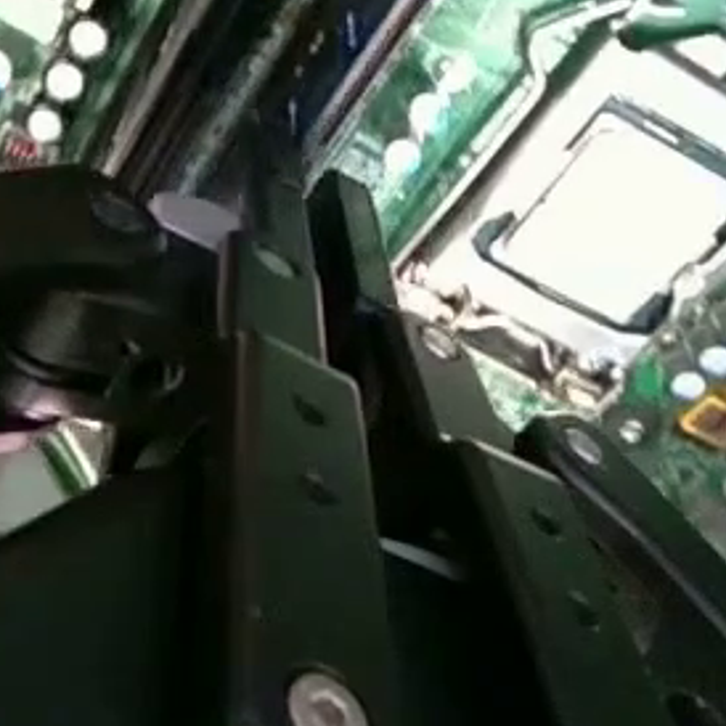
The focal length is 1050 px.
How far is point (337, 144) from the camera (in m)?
0.185
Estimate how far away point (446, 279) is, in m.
0.195
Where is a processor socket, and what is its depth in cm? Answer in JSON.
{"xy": [645, 176], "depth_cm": 17.7}
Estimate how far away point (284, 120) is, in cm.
17.6
